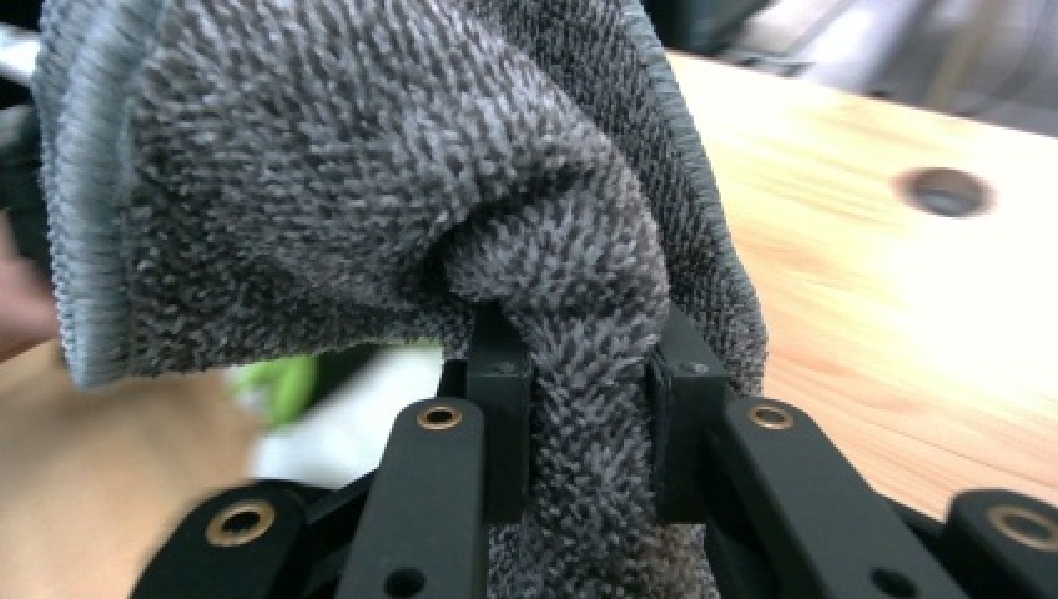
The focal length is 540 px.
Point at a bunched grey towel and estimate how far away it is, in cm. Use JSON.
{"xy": [378, 188], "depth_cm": 7.5}
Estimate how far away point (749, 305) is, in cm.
11.3
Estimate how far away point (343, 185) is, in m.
0.07
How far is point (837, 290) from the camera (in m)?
0.30
